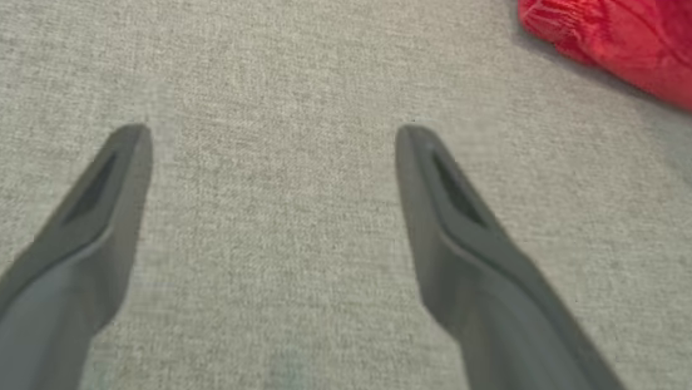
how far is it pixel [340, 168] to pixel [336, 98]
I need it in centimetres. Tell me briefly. I get 2.8 centimeters.
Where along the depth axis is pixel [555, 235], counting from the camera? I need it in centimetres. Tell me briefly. 20.7 centimeters, roughly.
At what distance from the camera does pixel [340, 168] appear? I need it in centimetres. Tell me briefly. Pixel [340, 168] sits about 18.9 centimeters away.
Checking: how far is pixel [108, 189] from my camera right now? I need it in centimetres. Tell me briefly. Around 8.5 centimeters.
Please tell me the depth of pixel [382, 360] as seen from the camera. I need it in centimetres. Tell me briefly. 16.6 centimeters from the camera.
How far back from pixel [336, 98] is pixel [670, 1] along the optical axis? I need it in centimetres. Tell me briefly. About 3.8 centimeters.
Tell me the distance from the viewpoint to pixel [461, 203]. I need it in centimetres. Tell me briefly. Estimated at 9.1 centimeters.
